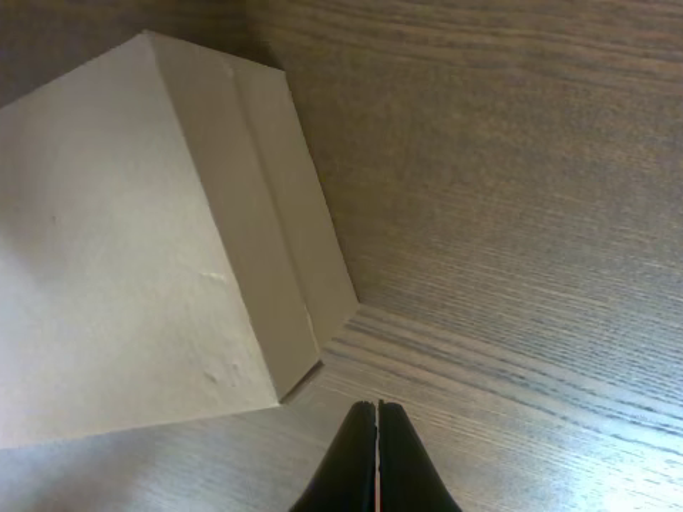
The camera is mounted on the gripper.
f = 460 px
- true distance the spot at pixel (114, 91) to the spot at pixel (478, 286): 18.0 centimeters
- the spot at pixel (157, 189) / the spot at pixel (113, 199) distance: 1.9 centimeters
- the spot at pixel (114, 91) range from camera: 16.2 centimeters
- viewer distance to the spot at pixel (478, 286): 23.6 centimeters
